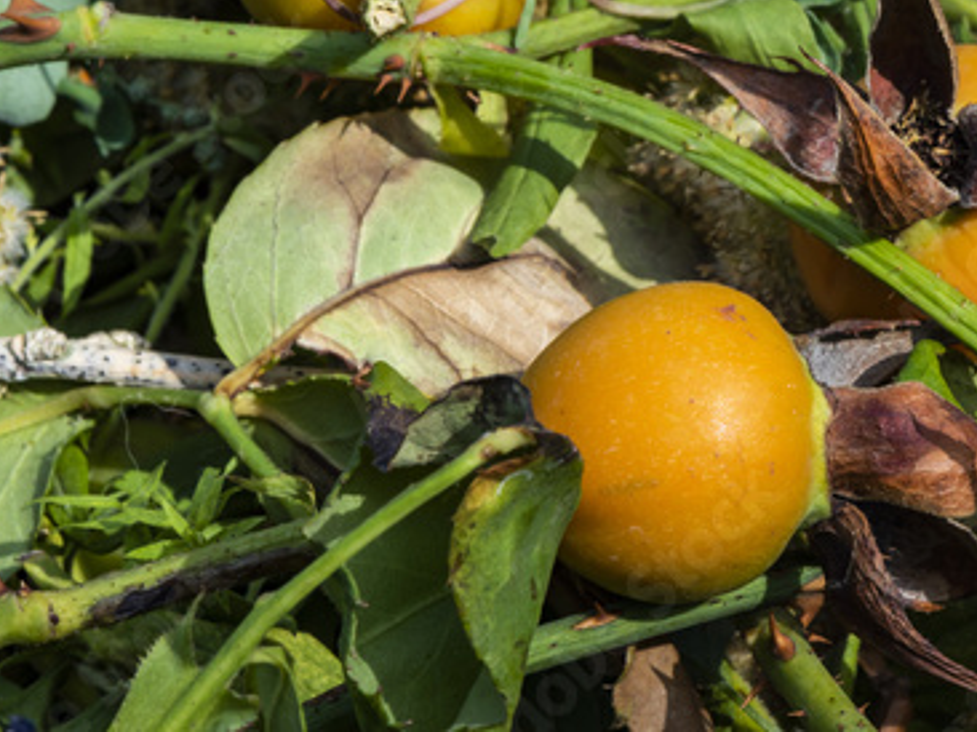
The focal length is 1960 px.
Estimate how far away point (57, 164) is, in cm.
17.7
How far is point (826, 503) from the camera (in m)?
0.14
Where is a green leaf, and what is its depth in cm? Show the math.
Position in the image: (447, 586)
Endpoints: (391, 725), (511, 415)
Size in the image = √((511 - 391)² + (725 - 415)²) = 332 px
Actual size ≈ 2.2 cm
Distance from the camera = focal length · actual size / size in the image = 1960 · 2.2 / 332 = 13.0 cm
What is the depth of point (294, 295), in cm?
15.4
